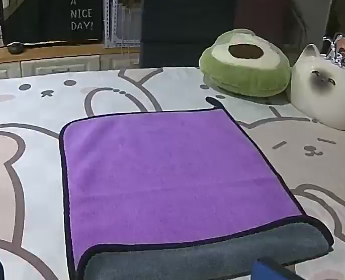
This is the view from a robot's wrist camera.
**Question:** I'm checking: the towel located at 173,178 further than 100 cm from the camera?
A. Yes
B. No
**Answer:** B

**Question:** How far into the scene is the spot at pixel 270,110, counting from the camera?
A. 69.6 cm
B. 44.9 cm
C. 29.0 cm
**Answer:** A

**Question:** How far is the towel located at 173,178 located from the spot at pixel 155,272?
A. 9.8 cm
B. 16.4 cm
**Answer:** B

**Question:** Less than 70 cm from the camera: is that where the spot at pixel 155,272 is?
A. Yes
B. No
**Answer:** A

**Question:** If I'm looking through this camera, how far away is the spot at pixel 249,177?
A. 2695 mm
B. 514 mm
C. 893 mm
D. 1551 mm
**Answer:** B

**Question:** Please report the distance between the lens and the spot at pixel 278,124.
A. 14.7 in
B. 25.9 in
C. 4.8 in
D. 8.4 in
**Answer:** B

